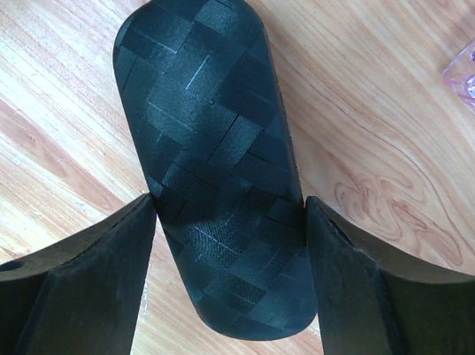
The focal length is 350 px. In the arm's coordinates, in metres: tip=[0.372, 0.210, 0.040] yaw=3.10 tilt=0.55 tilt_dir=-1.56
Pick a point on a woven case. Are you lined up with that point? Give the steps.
Woven case: pixel (209, 126)
Where the gripper would land: (230, 204)
Offset right in the picture ≈ -0.007 m
Offset up in the picture ≈ 0.038 m
Picture right, in the arm's axes = (cos(yaw), sin(yaw)) = (cos(3.10), sin(3.10)) = (-0.999, 0.042)
Picture up, in the arm's axes = (-sin(yaw), cos(yaw)) = (-0.042, -0.999)
Move = offset right × picture right + offset up × picture up = -0.007 × (-0.999, 0.042) + 0.038 × (-0.042, -0.999) = (0.005, -0.038) m
Target = tip + move = (0.372, 0.210) + (0.005, -0.038) = (0.377, 0.172) m
Length of the move = √(0.005² + (-0.038)²) = 0.038 m
Lined up (within 0.02 m)? 0.038 ≥ 0.02, so no
